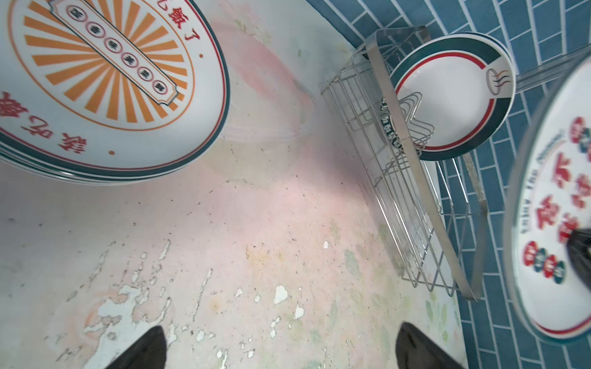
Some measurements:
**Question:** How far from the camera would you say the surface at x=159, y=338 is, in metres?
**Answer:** That's 0.080 metres.

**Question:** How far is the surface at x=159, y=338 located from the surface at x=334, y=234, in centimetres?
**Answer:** Approximately 29.4 centimetres.

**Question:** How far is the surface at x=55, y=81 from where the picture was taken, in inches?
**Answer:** It's about 5.7 inches away.

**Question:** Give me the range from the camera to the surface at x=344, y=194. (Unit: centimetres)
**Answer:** I'd estimate 39.3 centimetres.

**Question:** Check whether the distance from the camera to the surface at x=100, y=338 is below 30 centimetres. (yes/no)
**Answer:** Yes.

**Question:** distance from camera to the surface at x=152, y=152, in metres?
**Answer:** Looks like 0.169 metres.

